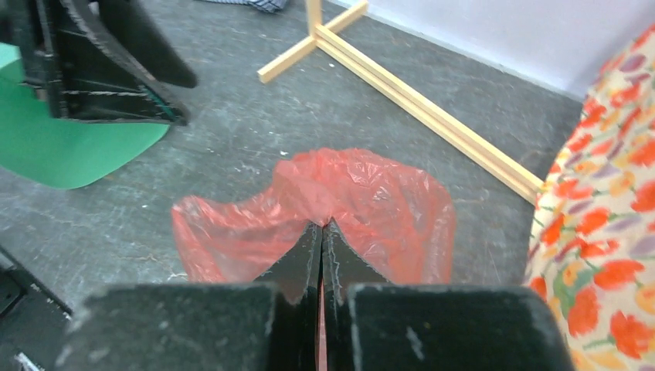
Question: Tell me which of point (291, 45) and point (101, 69) sits nearer to the lens.
Answer: Point (101, 69).

Question: Depth estimate for point (97, 104), please.
Answer: 9 inches.

Question: Point (69, 319) is it farther from camera than point (66, 160)? (yes/no)
Answer: No.

Question: Depth estimate for point (546, 350), please.
Answer: 1 inch.

Question: Tell me the distance from the viewpoint to point (537, 110).
Answer: 22 inches.

